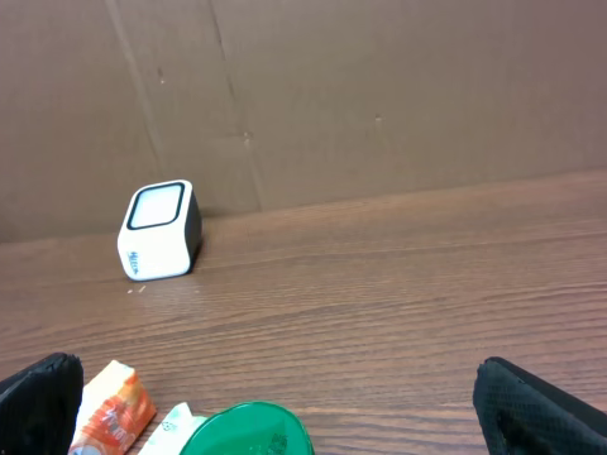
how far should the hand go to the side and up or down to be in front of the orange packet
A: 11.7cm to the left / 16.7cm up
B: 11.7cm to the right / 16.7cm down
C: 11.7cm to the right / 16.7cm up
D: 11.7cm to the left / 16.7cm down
D
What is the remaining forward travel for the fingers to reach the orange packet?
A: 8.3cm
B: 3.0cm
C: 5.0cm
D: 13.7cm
D
